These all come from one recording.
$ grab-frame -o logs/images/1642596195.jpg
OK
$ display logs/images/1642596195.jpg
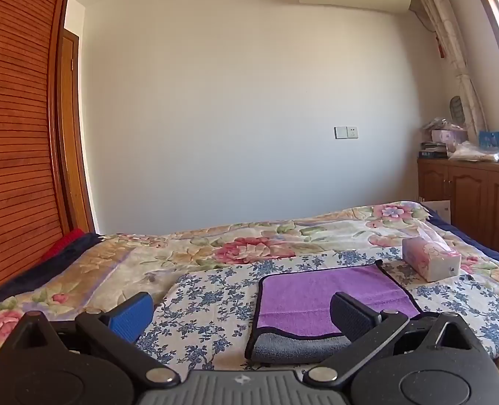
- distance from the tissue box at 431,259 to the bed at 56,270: 96 cm
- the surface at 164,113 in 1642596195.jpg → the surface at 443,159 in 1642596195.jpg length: 188 cm
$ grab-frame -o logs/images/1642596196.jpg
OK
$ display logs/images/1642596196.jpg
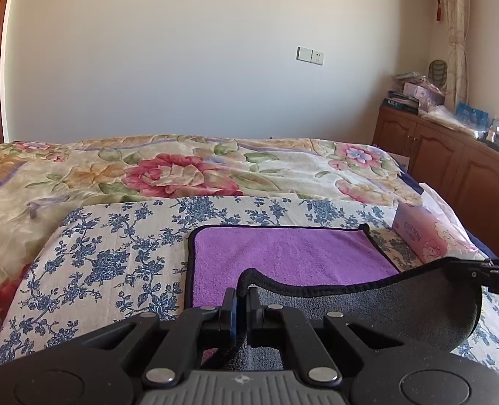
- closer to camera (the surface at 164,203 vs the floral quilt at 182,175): the surface at 164,203
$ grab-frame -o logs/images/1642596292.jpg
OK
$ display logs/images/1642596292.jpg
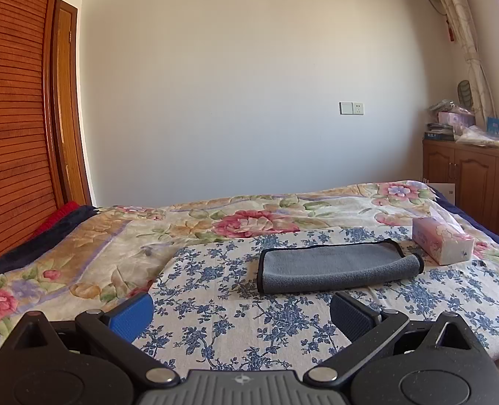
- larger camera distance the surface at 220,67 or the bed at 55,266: the surface at 220,67
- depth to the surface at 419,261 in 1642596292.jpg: 40 cm
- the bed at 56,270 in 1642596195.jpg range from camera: 65 cm
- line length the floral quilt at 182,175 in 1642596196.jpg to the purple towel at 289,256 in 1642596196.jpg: 37 cm
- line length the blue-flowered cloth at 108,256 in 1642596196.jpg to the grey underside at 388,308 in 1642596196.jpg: 31 cm
